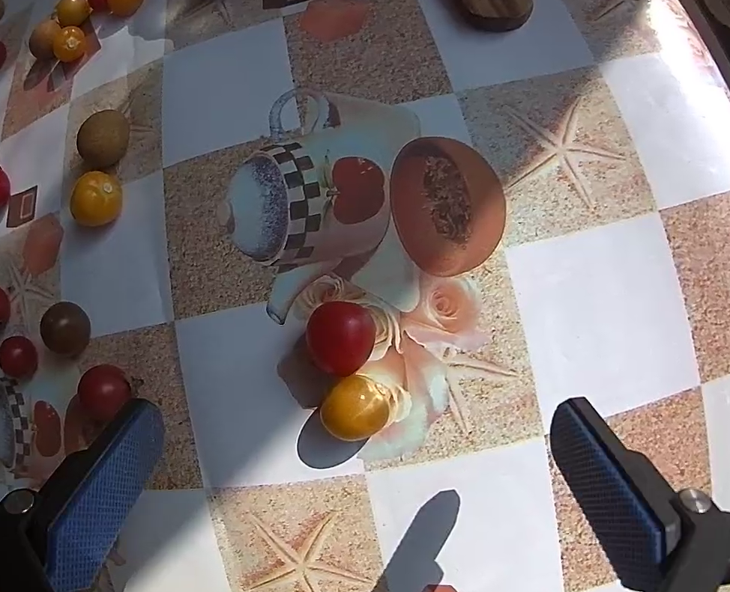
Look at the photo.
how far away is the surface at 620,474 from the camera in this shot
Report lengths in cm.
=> about 7.6 centimetres
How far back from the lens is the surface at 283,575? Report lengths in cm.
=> about 15.0 centimetres
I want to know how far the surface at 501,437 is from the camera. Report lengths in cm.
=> about 14.8 centimetres
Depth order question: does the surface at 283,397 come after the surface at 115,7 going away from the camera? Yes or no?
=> no
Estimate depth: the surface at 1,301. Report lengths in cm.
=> about 17.4 centimetres
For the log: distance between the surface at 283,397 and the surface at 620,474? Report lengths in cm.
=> about 11.6 centimetres
